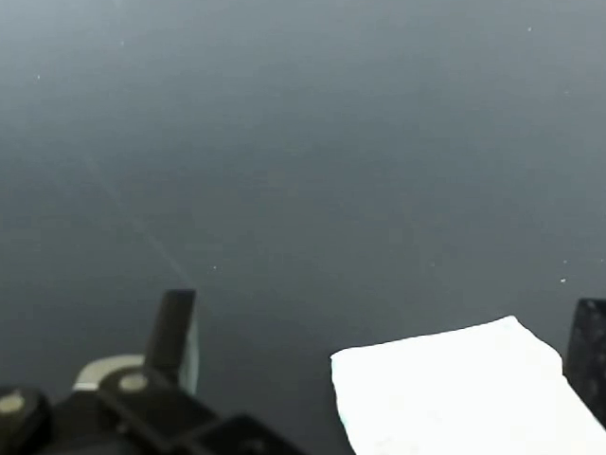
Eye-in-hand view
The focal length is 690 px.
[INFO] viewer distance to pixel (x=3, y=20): 45.4 cm
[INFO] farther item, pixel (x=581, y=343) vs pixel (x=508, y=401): pixel (x=508, y=401)
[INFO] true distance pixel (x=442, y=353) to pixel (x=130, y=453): 40.8 cm
